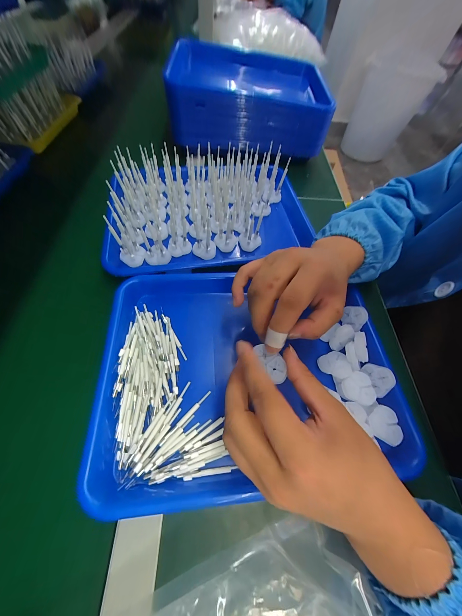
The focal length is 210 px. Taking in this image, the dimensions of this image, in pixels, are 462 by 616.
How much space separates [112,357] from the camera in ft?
0.79

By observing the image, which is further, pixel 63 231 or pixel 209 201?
pixel 63 231

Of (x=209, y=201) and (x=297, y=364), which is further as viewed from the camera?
(x=209, y=201)

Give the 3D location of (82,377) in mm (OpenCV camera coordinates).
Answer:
(-477, 224, 691)

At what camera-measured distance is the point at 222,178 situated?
38.8 centimetres

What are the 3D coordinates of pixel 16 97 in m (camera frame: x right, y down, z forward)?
(-0.403, -0.396, 0.404)

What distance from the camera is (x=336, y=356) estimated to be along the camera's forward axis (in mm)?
270

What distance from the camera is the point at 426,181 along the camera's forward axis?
0.29 meters

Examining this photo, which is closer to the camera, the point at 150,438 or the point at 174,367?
the point at 150,438

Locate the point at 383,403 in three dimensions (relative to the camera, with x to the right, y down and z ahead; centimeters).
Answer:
(17.4, 10.8, 24.5)

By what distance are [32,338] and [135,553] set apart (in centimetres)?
69.0

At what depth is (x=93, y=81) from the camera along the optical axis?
61.6 cm

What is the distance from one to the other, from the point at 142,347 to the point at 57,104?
61.7 centimetres

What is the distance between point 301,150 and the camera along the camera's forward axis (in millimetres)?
472

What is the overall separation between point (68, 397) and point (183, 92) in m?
0.83

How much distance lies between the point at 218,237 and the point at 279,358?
0.781 ft

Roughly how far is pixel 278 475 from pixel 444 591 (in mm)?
118

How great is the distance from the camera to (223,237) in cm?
35.3

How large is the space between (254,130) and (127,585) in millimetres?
643

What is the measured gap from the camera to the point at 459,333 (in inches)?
11.51

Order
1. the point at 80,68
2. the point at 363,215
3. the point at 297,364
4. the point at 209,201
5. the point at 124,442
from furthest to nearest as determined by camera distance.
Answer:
the point at 80,68, the point at 209,201, the point at 363,215, the point at 124,442, the point at 297,364

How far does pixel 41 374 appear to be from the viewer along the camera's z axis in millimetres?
643

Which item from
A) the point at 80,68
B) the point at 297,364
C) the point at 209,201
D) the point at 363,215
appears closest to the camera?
the point at 297,364
